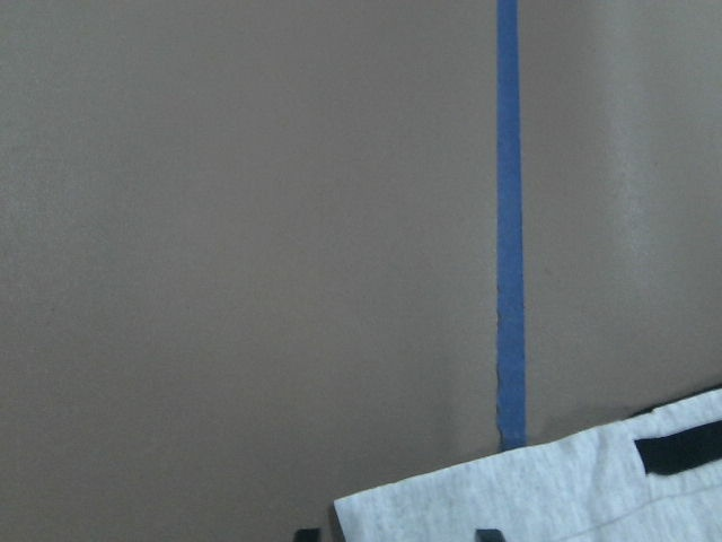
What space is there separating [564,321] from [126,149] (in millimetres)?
182

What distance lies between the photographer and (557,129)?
23.2 cm

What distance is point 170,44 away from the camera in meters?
0.23

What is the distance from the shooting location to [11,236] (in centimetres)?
18.9

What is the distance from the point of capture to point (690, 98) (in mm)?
248

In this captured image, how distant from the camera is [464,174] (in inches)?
8.56

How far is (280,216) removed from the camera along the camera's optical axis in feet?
0.66

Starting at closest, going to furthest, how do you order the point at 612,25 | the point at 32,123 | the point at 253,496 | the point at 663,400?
the point at 253,496
the point at 663,400
the point at 32,123
the point at 612,25

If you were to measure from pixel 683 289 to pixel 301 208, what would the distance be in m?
0.15

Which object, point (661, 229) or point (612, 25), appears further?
point (612, 25)

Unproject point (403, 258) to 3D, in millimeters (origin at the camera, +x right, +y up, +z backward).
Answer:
(16, 6, -198)

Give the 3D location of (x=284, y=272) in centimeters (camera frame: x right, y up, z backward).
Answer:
(-2.8, 0.1, -19.2)

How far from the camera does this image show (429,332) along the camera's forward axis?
18.6 centimetres

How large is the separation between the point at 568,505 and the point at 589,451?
1.9cm

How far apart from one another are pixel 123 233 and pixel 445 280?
12.0cm

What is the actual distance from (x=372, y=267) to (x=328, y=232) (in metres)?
0.02

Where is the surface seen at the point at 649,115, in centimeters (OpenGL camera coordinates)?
(13.2, 7.3, -24.1)

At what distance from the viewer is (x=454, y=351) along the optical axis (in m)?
0.18

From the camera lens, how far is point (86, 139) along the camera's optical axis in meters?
0.21

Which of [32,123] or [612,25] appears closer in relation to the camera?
[32,123]

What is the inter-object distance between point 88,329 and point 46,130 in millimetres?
90

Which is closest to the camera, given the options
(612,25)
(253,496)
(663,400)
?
(253,496)
